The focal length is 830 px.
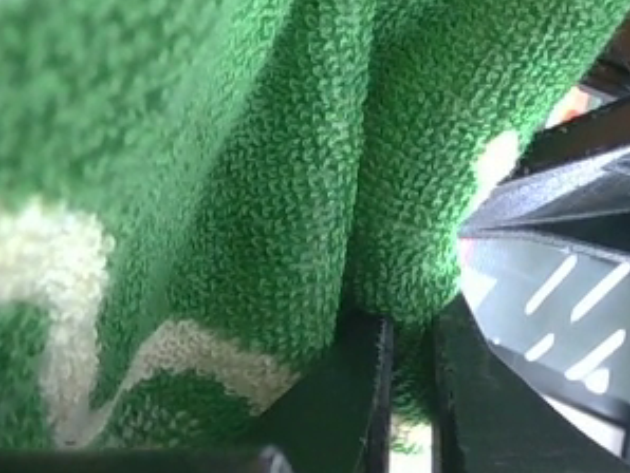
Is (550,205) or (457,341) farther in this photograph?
(550,205)

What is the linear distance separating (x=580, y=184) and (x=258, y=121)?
61 millimetres

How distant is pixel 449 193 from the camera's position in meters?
0.12

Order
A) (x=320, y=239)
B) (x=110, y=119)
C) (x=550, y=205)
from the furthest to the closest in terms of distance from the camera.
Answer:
(x=550, y=205), (x=320, y=239), (x=110, y=119)

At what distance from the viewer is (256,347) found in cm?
11.1

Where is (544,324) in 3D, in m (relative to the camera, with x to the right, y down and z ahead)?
(1.092, 0.418, 3.842)

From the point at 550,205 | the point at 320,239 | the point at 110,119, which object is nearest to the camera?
the point at 110,119

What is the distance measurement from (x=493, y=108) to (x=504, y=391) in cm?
3.8

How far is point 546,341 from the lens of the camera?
151.03 inches

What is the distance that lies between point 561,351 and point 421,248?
3923 mm

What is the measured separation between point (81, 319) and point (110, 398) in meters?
0.02

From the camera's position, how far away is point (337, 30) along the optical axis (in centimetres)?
9.8

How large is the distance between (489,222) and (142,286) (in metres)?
0.07

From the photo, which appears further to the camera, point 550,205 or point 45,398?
point 550,205

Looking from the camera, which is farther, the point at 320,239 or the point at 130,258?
the point at 320,239

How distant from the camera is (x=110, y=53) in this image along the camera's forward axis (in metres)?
0.06

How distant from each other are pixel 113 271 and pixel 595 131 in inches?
3.05

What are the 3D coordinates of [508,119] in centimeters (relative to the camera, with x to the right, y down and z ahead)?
(2.7, -1.6, 11.1)

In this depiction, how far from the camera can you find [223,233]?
0.348ft

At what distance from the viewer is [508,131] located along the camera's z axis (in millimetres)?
113

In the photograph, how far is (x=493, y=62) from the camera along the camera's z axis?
0.11 metres

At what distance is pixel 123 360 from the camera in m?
0.10

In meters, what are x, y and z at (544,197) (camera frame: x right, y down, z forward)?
(0.039, -0.007, 0.135)
